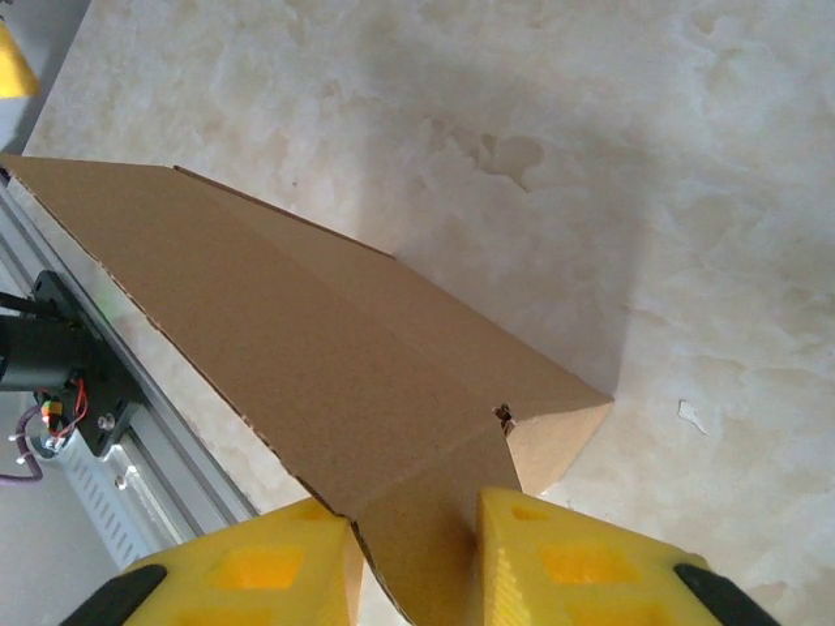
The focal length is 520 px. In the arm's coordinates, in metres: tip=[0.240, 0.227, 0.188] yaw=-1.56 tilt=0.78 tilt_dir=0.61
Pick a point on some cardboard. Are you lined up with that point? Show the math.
Cardboard: pixel (393, 381)
Going straight down, the gripper lands at: (421, 512)
Offset right in the image: about -0.009 m
Offset up in the image: about 0.024 m
Image right, in the arm's axes = (cos(yaw), sin(yaw)) = (cos(-1.56), sin(-1.56)) = (0.011, -1.000)
Image up, in the arm's axes = (-sin(yaw), cos(yaw)) = (1.000, 0.011)
Move = offset right * image right + offset up * image up = -0.009 * (0.011, -1.000) + 0.024 * (1.000, 0.011) = (0.024, 0.009) m
Target = tip + move = (0.240, 0.227) + (0.024, 0.009) = (0.264, 0.236) m
Length of the move = sqrt(0.024^2 + 0.009^2) = 0.026 m
Lined up (within 0.02 m)? 0.026 >= 0.02, so no
